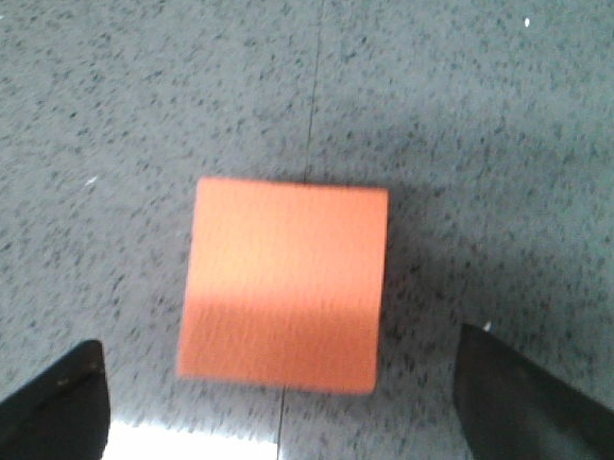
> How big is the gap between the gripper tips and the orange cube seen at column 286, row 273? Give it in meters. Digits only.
0.049
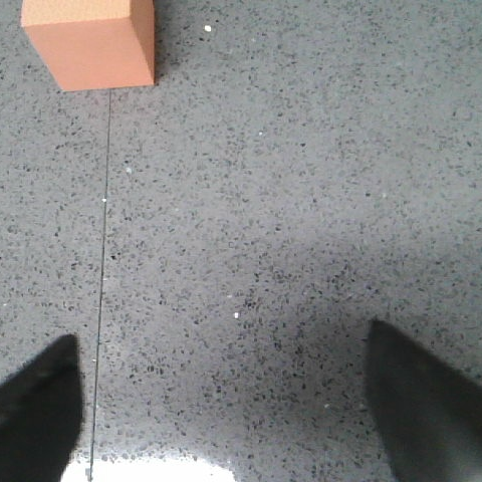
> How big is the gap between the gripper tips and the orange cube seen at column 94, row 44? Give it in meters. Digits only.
0.226
